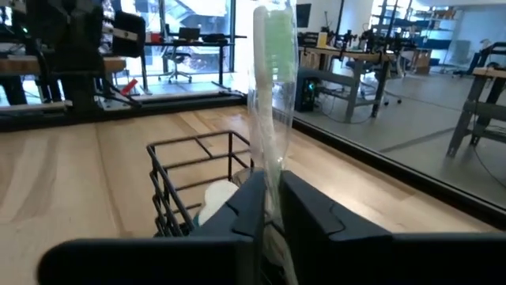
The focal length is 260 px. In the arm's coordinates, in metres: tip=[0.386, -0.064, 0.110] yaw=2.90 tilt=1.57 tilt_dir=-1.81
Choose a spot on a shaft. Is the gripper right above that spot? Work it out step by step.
Shaft: pixel (273, 171)
Spot straight below the gripper: (276, 183)
Error right in the image ≈ -0.001 m
Error up in the image ≈ -0.008 m (as if seen from straight overhead; perspective puts the point's pixel above the landing spot)
Image right, in the arm's axes = (cos(yaw), sin(yaw)) = (cos(2.90), sin(2.90)) = (-0.971, 0.239)
Image up, in the arm's axes = (-sin(yaw), cos(yaw)) = (-0.239, -0.971)
Move = error right * image right + error up * image up = -0.001 * (-0.971, 0.239) + (-0.008) * (-0.239, -0.971) = (0.003, 0.008) m
New position = tip + move = (0.386, -0.064) + (0.003, 0.008) = (0.389, -0.056) m
Length of the move = sqrt(0.003^2 + 0.008^2) = 0.009 m
Lined up (within 0.02 m)? 0.009 < 0.02, so yes
